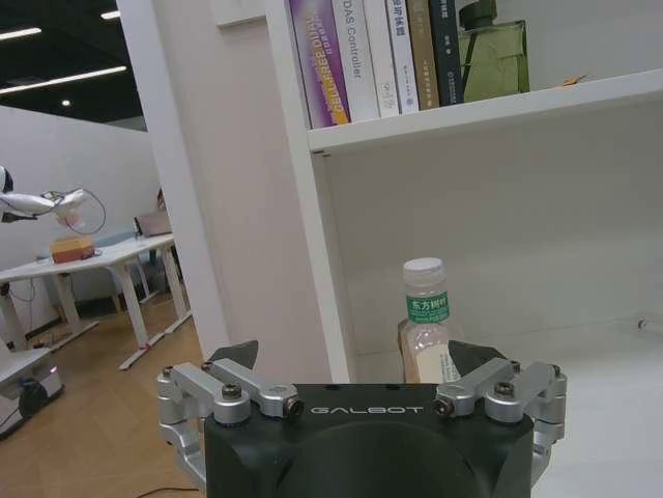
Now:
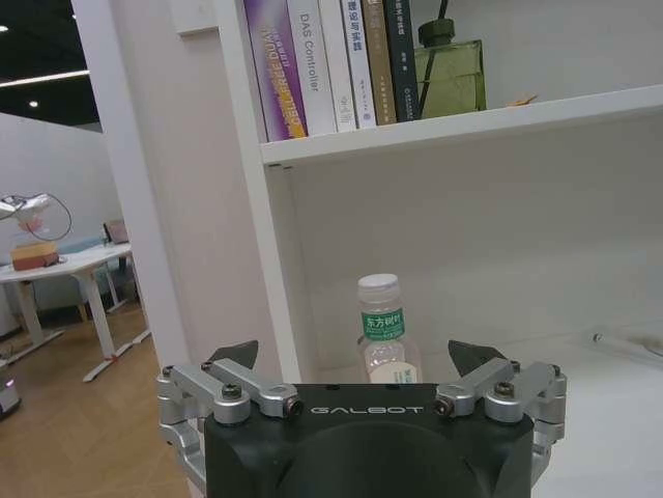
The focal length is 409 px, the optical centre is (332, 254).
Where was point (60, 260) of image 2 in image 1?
[96, 253]
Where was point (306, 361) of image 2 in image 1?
[349, 345]
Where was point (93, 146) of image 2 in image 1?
[126, 143]
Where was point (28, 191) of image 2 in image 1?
[65, 187]
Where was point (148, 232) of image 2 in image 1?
[190, 222]
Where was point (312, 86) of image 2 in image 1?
[355, 73]
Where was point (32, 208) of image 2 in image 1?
[70, 202]
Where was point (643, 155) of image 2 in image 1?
out of view
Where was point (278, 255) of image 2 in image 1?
[324, 240]
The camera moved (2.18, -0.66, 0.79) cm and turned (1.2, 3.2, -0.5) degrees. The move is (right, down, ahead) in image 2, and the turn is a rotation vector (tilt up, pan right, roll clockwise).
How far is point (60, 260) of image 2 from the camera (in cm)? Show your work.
Match in image 1: (96, 253)
Lens distortion: small
Corrected for the turn = (96, 253) rotated by (-1.2, -3.2, 0.5) degrees = (64, 259)
Shift in x = 64 - 60 = 4 px, too small to triangulate
Depth by eye ~ 278.1 cm
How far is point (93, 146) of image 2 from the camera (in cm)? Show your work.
Match in image 1: (126, 143)
Lens distortion: small
Corrected for the turn = (126, 143) rotated by (-1.2, -3.2, 0.5) degrees = (99, 147)
Shift in x = 99 - 93 = 6 px, too small to triangulate
Depth by eye ~ 456.0 cm
